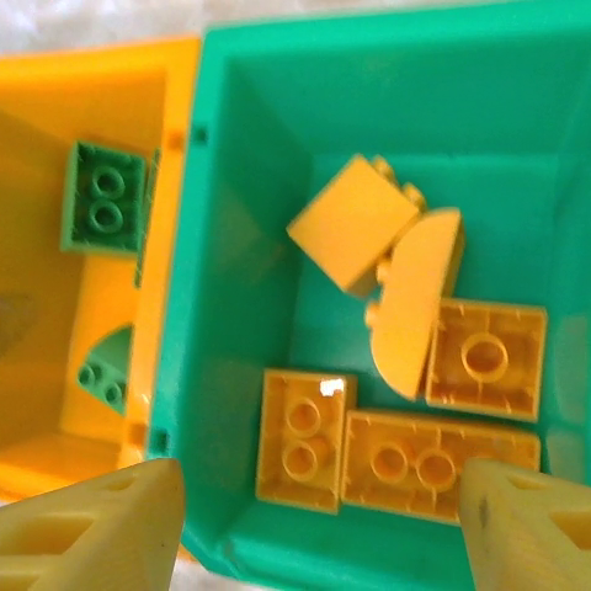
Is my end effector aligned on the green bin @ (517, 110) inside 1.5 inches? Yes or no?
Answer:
no
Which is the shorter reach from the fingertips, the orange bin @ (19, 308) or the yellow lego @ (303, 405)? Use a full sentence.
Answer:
If you compare the orange bin @ (19, 308) and the yellow lego @ (303, 405), the one nearest the gripper jaws is the yellow lego.
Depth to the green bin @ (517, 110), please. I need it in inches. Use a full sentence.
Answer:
The distance from the camera to the green bin @ (517, 110) is 6.0 inches.
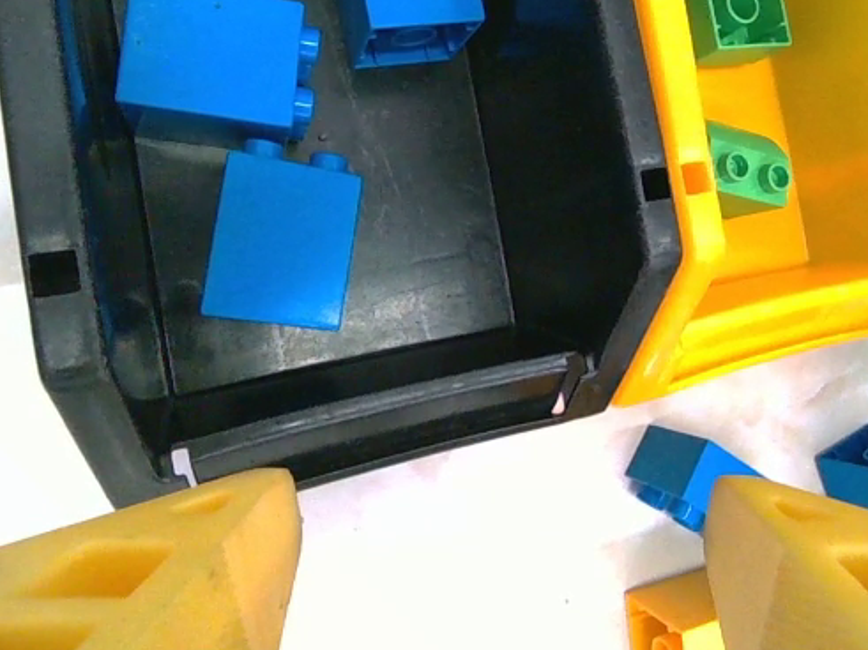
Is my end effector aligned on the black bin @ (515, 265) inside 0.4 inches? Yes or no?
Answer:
no
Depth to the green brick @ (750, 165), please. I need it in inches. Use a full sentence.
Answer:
The distance from the camera to the green brick @ (750, 165) is 8.4 inches.
